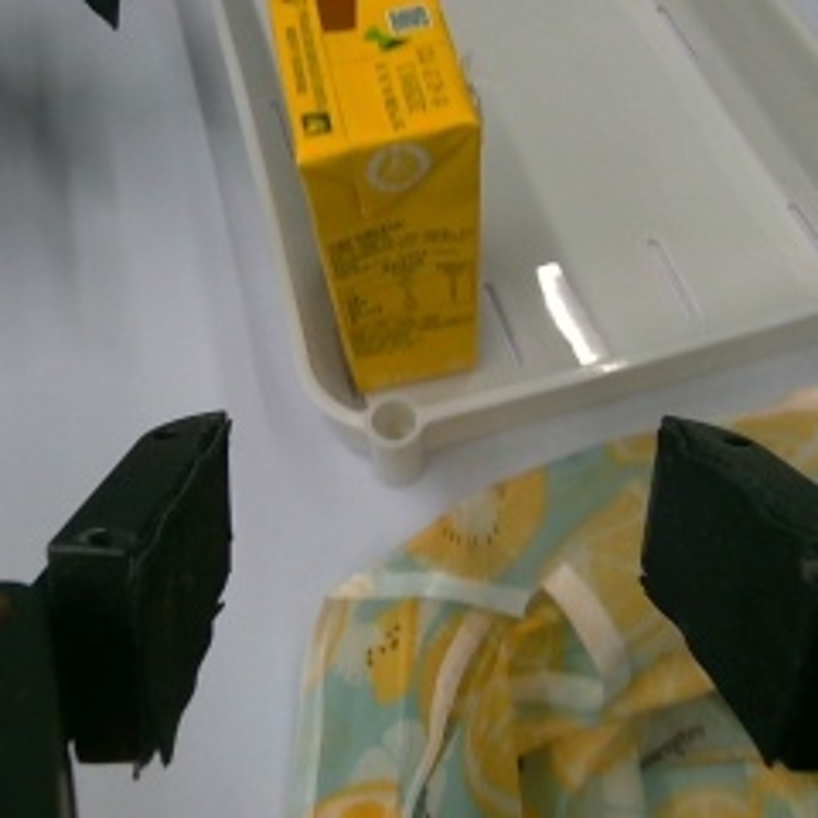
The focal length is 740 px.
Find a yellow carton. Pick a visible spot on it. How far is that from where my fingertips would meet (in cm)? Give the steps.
Where the fingertips would meet: pixel (426, 452), depth: about 11.2 cm
Yellow carton: pixel (380, 110), depth: about 16.2 cm
Ahead = object depth - fingertip depth = 16.2 - 11.2 = 5.0 cm
Right of the fingertips: about -0.6 cm
Down from the fingertips: about -7.2 cm
Total distance = sqrt(ahead^2 + right^2 + down^2) = sqrt(5.0^2 + (-0.6)^2 + (-7.2)^2) = 8.8 cm
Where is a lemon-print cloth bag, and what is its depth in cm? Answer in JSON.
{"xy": [557, 720], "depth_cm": 17.0}
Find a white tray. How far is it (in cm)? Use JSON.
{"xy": [720, 230], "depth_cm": 27.1}
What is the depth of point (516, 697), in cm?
17.5
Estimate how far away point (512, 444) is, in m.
0.243
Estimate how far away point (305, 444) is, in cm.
25.0
